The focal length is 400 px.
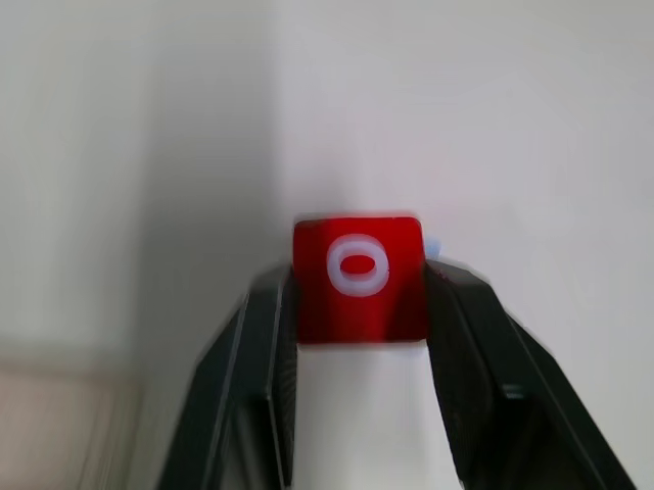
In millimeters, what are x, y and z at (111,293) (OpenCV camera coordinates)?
(-77, 18, 148)

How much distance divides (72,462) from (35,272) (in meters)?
0.070

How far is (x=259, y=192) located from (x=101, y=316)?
73 mm

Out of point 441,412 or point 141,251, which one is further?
point 141,251

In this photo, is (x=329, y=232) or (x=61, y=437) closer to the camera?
(x=329, y=232)

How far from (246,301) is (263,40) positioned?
14.8cm

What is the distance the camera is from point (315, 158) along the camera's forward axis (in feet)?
0.536

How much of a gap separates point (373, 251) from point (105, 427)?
108mm

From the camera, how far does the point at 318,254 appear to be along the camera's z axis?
0.318 feet

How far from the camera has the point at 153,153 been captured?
0.166 meters

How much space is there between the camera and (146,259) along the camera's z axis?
0.152 metres

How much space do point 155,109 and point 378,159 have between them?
97mm

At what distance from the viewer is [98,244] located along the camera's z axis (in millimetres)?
154

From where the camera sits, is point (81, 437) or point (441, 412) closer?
point (441, 412)

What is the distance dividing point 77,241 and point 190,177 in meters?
0.050

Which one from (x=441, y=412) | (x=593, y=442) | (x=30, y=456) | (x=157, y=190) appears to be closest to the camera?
(x=593, y=442)

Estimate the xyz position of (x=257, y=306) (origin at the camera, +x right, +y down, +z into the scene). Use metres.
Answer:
(-0.012, 0.011, 0.073)

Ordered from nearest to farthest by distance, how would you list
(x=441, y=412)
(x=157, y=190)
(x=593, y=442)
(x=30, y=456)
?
(x=593, y=442) < (x=441, y=412) < (x=30, y=456) < (x=157, y=190)

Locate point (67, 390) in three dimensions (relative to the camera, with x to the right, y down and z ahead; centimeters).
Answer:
(-8.6, 4.9, 13.5)

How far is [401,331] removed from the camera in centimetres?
9.1

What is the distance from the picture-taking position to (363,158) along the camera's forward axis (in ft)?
0.534

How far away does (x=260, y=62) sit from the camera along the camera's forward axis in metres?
0.178

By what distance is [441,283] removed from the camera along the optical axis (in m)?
0.082
